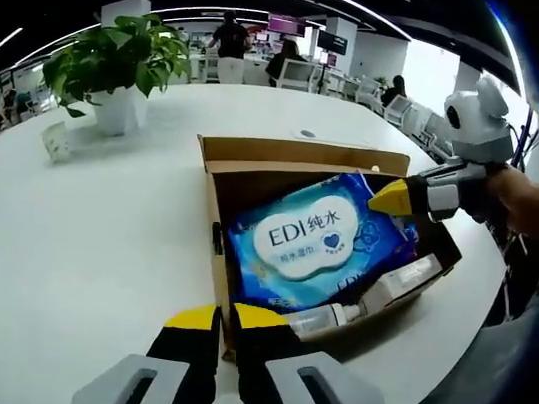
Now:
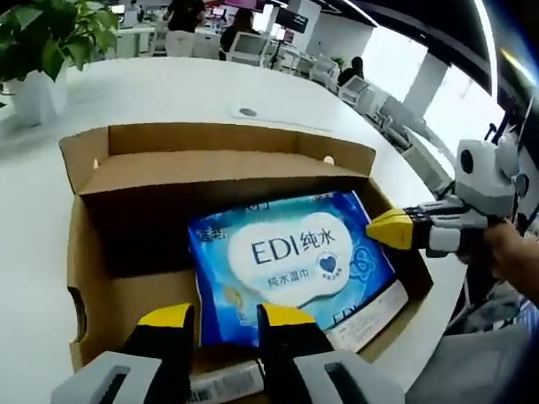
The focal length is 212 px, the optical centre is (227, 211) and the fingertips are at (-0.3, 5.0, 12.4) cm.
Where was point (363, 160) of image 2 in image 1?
[401, 165]
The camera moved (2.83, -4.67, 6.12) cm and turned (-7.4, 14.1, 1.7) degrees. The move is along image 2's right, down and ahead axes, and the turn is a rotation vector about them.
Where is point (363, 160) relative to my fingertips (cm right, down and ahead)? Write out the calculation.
Match in image 1: (401, 165)
Lens distortion: too large to triangulate
Depth by eye ≈ 22.3 cm
Right of the camera ≈ 17.3 cm
Down from the camera ≈ -6.5 cm
Offset = (right, down, depth) − fingertips = (17.3, -6.5, 22.3) − (-0.3, 5.0, 12.4) = (17.6, -11.5, 9.9) cm
Is that point where the fingertips would close? no
